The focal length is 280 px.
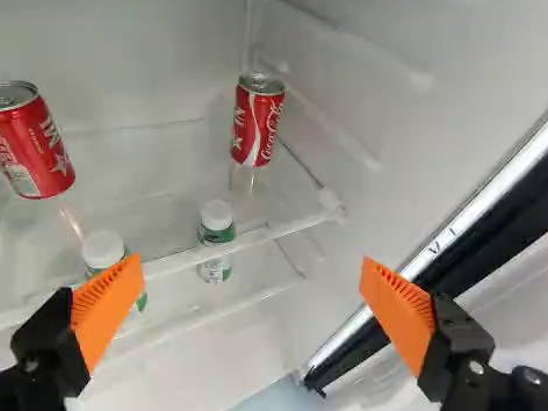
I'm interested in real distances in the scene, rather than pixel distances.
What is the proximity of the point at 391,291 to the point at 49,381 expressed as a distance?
15.3 cm

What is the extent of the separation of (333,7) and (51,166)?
0.315 meters

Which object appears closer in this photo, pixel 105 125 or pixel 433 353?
pixel 433 353

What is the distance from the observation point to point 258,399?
20.40 inches

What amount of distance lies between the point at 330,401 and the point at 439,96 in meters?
0.475

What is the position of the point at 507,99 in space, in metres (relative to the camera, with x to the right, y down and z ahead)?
(0.148, -0.067, 0.183)

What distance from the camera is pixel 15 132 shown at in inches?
8.38

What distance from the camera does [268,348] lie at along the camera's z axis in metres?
0.558

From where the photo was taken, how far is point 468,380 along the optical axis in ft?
0.344

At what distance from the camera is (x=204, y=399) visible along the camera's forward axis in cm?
48.1

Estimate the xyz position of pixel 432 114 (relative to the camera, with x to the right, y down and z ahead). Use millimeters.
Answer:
(123, -71, 223)

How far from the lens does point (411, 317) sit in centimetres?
13.0

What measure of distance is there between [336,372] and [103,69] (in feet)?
1.835

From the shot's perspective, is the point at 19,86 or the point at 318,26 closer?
the point at 19,86

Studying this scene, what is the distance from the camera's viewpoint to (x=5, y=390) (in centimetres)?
9.2

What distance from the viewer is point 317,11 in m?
0.289

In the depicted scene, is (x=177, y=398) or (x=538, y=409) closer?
(x=538, y=409)

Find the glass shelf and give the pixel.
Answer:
(279, 232)
